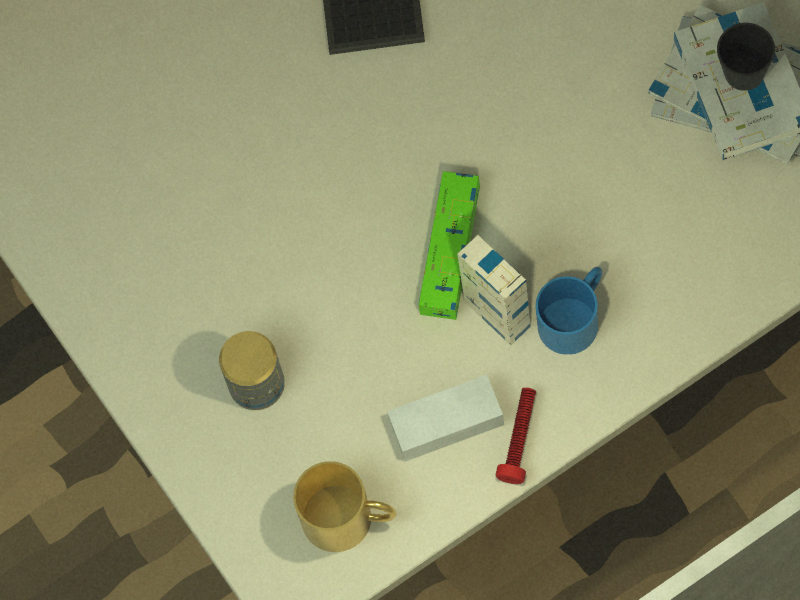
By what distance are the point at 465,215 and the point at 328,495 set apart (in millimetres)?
412

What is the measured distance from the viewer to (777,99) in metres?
4.394

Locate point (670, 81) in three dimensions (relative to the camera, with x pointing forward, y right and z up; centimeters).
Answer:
(443.9, 36.0, 29.1)

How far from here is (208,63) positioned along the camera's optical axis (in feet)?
14.828

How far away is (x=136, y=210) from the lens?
445.4 centimetres

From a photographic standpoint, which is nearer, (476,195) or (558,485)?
(476,195)

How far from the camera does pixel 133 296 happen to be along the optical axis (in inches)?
173.74

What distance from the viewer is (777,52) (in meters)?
4.416

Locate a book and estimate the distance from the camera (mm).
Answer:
[731, 106], 4395 mm

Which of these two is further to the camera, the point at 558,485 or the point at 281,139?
the point at 558,485

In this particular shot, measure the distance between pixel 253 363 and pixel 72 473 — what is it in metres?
0.896

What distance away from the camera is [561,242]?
4396 mm

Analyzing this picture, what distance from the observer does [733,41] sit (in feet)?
14.368

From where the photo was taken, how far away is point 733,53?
14.449ft

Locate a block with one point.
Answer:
(446, 418)

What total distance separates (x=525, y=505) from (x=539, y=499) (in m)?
0.023

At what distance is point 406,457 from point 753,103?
657 millimetres

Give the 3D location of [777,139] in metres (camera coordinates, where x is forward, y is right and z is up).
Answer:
(4.397, 0.498, 0.212)
